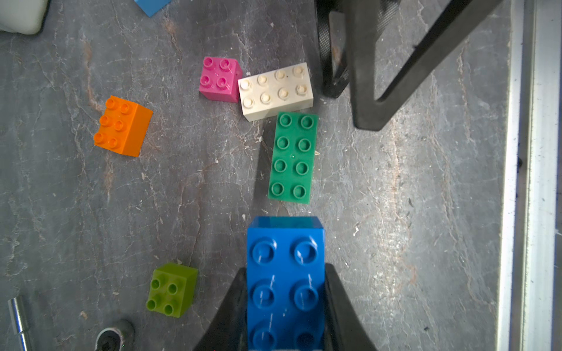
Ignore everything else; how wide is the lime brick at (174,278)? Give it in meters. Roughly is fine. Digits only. 0.04
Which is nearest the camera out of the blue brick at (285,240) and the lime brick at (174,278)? blue brick
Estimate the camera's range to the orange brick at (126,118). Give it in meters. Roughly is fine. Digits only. 0.19
